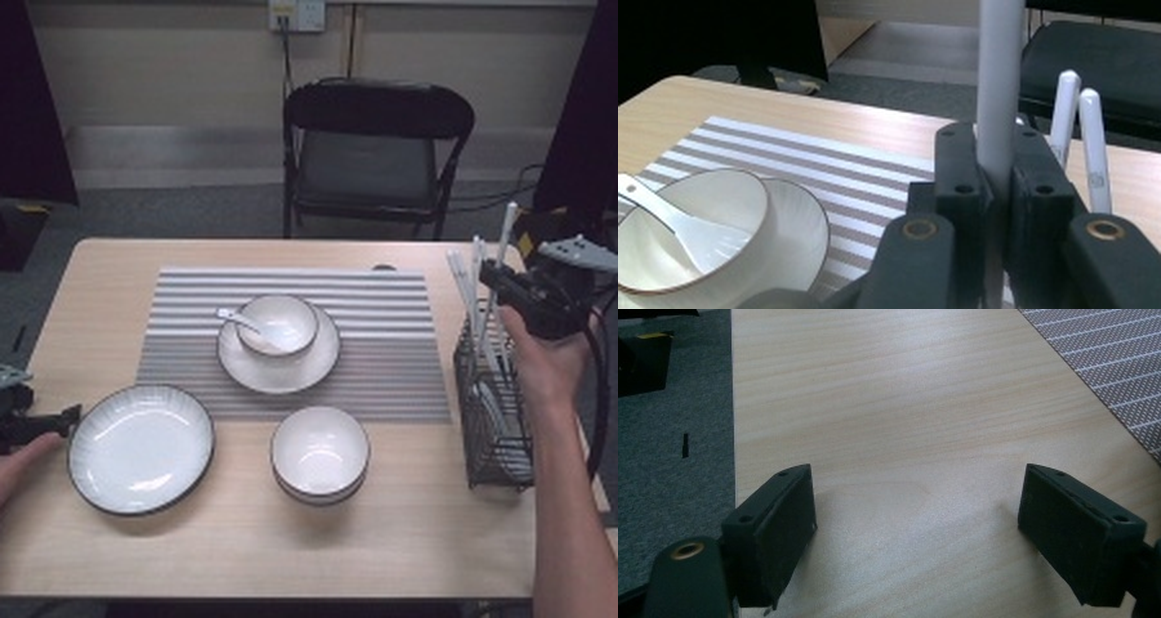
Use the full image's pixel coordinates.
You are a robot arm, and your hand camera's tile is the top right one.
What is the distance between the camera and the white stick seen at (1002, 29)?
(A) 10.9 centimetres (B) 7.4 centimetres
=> B
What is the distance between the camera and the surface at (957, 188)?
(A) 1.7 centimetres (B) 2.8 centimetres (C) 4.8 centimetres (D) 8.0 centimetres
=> D
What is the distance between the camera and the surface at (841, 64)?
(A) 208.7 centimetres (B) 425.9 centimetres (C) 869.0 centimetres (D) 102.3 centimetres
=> A
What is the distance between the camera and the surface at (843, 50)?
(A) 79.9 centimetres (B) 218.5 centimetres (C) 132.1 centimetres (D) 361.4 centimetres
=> B
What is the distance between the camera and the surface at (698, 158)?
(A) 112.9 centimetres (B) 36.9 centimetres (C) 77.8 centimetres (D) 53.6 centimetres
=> D
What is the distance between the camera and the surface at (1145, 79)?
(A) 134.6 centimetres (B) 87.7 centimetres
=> B
